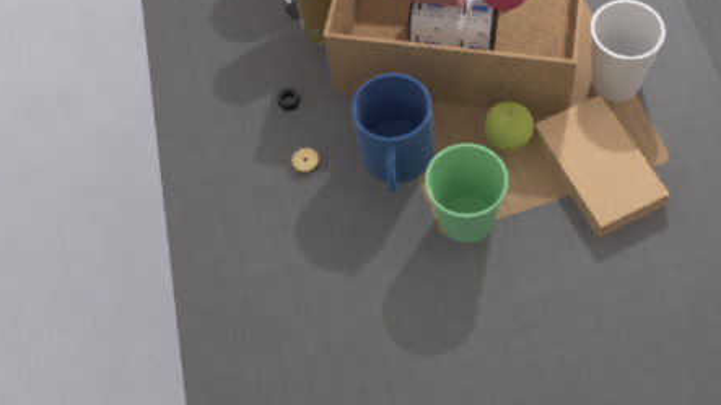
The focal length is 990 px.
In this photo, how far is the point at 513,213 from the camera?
1.18 metres

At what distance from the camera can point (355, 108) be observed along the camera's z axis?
45.37 inches

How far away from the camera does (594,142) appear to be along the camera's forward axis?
117.8 centimetres

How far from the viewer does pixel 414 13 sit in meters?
1.24

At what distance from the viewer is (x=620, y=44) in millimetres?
1228

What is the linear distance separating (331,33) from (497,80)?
20.8 centimetres

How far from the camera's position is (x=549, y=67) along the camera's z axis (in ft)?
3.75

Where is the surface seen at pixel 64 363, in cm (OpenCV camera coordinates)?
(-59.6, 32.3, 213.1)

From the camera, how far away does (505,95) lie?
1.21 metres

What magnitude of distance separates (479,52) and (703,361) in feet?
1.41

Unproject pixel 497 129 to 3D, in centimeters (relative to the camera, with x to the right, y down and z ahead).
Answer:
(16.3, -8.7, 117.9)

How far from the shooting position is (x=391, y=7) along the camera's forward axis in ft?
4.37

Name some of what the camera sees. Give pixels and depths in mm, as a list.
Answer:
- can (454, 25): 1228 mm
